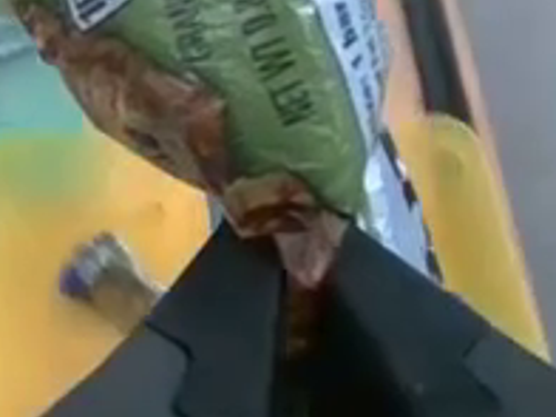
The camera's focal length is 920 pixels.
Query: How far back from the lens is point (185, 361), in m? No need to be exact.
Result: about 0.07 m
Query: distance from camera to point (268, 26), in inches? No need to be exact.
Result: about 4 in
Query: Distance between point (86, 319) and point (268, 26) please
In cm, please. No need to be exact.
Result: about 40 cm
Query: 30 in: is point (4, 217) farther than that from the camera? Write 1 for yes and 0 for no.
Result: 0
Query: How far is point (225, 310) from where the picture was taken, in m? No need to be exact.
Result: about 0.08 m
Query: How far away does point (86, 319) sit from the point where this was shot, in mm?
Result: about 467 mm
